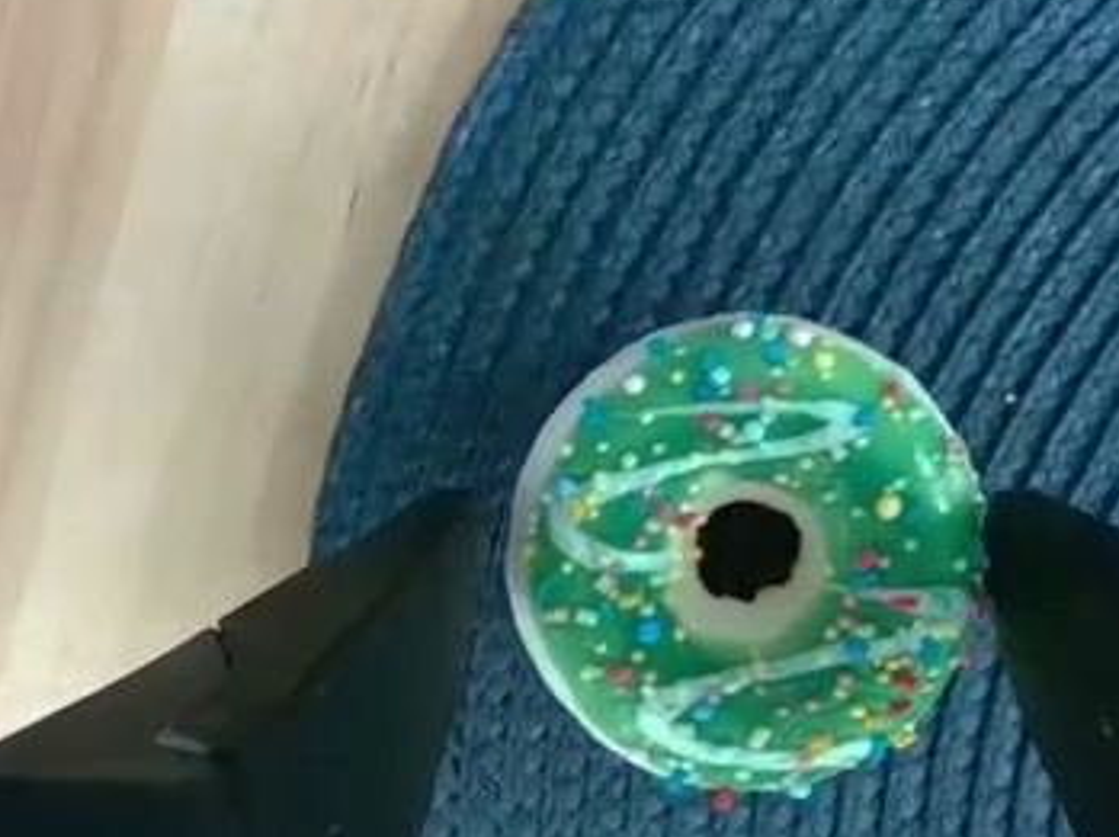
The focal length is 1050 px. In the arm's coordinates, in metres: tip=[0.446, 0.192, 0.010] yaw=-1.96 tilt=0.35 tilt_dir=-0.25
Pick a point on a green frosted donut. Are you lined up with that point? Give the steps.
Green frosted donut: at (745, 553)
Going straight down, the gripper lands at: (752, 547)
Error right in the picture ≈ -0.001 m
Error up in the picture ≈ 0.000 m
Picture right, in the arm's axes = (cos(yaw), sin(yaw)) = (cos(-1.96), sin(-1.96)) = (-0.379, -0.925)
Picture up, in the arm's axes = (-sin(yaw), cos(yaw)) = (0.925, -0.379)
Move = error right × picture right + error up × picture up = -0.001 × (-0.379, -0.925) + 0.000 × (0.925, -0.379) = (0.000, 0.001) m
Goal = tip + move = (0.446, 0.192) + (0.000, 0.001) = (0.446, 0.193) m
Length of the move = √(0.000² + 0.001²) = 0.001 m
Lined up (within 0.02 m)? 0.001 < 0.02, so yes
